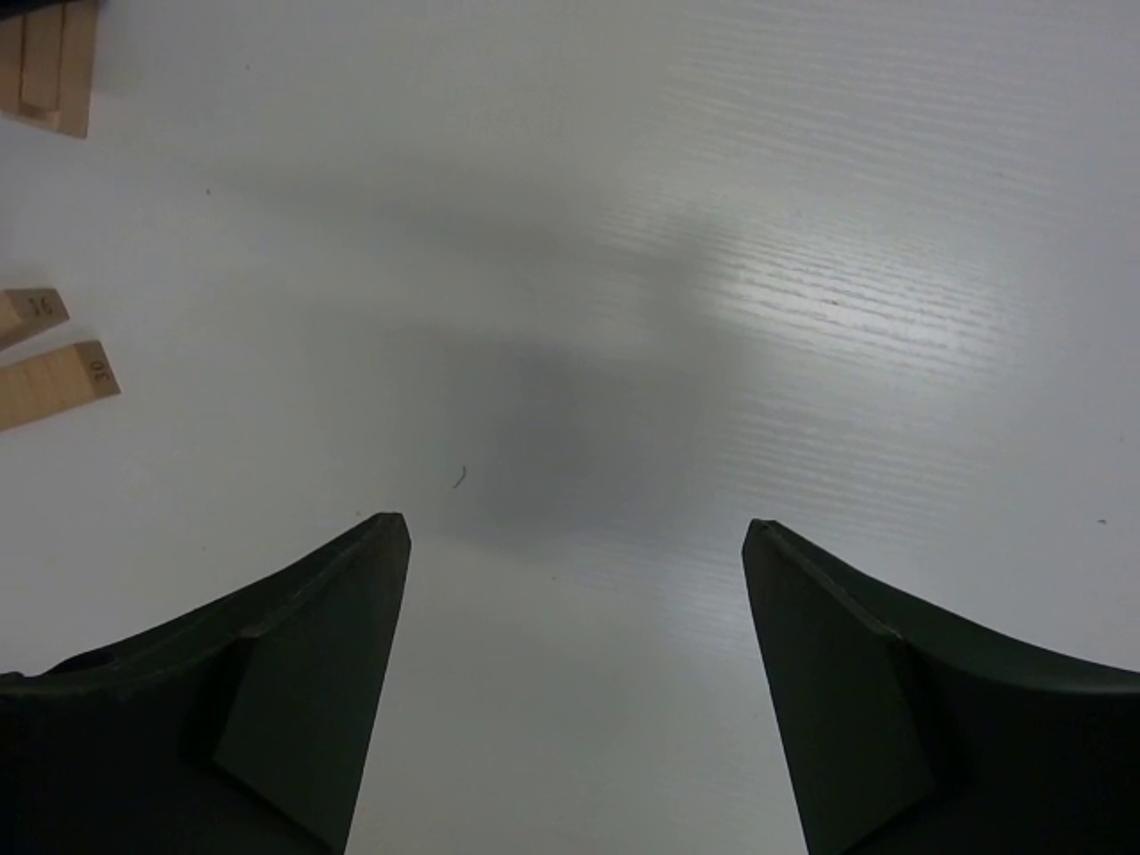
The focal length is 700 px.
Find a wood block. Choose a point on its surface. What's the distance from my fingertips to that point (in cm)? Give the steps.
Where the fingertips would meet: at (569, 538), depth ≈ 14.9 cm
Wood block: at (57, 382), depth ≈ 29.5 cm
Ahead = object depth - fingertip depth = 29.5 - 14.9 = 14.6 cm
Right of the fingertips ≈ -22.1 cm
Down from the fingertips ≈ -4.5 cm
Distance = √(ahead² + right² + down²) = √(14.6² + (-22.1)² + (-4.5)²) = 26.9 cm
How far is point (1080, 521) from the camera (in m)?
0.261
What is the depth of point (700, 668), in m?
0.297
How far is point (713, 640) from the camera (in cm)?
29.3
